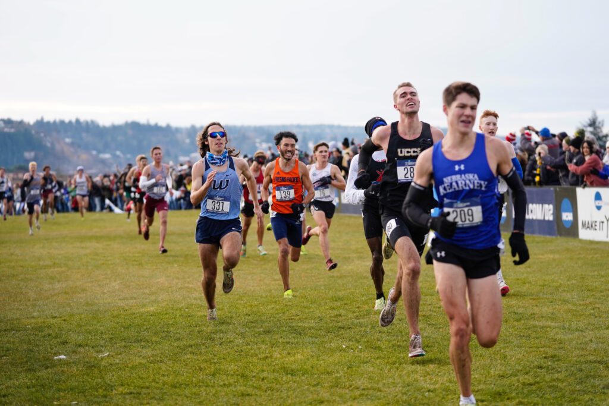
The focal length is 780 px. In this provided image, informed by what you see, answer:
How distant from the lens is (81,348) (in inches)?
329

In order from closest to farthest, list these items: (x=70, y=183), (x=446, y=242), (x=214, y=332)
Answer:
(x=446, y=242)
(x=214, y=332)
(x=70, y=183)

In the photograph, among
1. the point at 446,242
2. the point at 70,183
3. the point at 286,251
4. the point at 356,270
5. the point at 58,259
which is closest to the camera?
the point at 446,242

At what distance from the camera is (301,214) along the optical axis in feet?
38.7

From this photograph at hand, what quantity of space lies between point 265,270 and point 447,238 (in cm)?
978

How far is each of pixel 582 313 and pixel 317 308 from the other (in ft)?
10.9

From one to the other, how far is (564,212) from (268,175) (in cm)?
965

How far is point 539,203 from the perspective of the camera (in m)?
20.1

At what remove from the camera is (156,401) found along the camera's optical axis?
6316 millimetres

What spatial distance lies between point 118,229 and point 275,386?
22539mm

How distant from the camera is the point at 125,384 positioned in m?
6.82

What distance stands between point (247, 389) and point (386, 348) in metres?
1.87

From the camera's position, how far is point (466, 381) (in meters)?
5.58

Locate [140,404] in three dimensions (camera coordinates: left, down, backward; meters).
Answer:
(1.32, 1.62, -6.25)

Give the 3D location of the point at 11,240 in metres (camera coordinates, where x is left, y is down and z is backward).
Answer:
(9.10, 1.16, -24.17)

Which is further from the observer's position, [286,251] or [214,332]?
[286,251]

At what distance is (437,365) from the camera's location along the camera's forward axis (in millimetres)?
7156

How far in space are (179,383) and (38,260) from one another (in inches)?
476

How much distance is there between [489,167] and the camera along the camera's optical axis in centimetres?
559

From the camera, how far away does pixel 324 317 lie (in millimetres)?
9797

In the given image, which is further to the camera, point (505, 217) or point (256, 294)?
point (505, 217)

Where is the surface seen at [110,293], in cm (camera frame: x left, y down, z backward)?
(312, 145, -1252)

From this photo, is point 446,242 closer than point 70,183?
Yes
